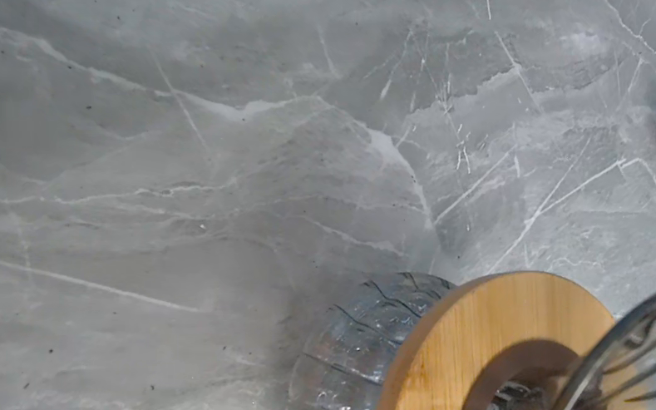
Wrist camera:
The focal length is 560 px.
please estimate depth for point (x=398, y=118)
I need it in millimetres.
Estimated at 281 mm.
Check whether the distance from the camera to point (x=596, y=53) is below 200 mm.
No
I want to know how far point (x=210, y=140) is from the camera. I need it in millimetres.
248 mm, roughly.
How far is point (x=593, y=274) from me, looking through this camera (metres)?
0.313 m from the camera.
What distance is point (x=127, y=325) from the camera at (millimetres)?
226 mm.
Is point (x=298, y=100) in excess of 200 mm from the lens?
Yes
